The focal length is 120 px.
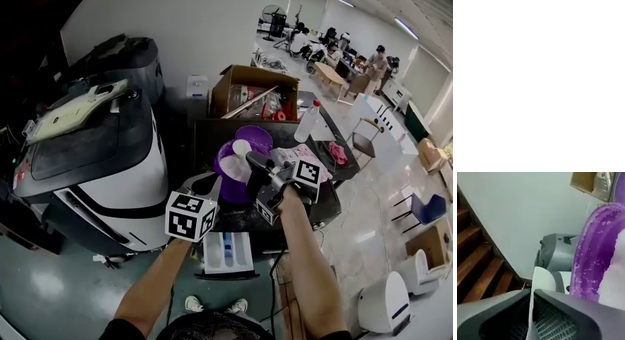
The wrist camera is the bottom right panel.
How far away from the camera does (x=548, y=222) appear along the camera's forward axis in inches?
55.85

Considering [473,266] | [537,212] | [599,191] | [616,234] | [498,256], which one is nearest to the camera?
[616,234]

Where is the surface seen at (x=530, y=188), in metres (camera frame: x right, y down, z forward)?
(-0.115, -0.766, 1.218)

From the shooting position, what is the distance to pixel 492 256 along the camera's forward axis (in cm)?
160.5

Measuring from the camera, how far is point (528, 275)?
1.847 m

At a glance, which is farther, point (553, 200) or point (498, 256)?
point (498, 256)

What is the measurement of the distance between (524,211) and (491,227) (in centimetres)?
50.2

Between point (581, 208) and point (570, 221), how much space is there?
206 mm

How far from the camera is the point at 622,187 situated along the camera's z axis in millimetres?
275

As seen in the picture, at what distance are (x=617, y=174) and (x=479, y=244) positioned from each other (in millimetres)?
1583

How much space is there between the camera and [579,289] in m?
0.198

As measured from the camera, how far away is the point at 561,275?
0.620 metres

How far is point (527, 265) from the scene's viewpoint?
1747 mm

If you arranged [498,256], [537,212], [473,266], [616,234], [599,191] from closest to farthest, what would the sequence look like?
1. [616,234]
2. [599,191]
3. [473,266]
4. [537,212]
5. [498,256]

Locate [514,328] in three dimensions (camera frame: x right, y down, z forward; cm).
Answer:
(-2.0, 5.8, 8.9)

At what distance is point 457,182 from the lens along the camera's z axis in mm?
1138

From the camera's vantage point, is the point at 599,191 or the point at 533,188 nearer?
the point at 599,191

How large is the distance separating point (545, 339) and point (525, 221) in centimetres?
142.2

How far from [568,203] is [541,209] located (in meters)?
0.331

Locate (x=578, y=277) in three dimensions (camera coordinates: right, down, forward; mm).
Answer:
(65, 38, 203)

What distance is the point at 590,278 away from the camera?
0.202m

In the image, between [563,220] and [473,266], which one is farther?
[563,220]

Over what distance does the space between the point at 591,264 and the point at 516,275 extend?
1.719 meters
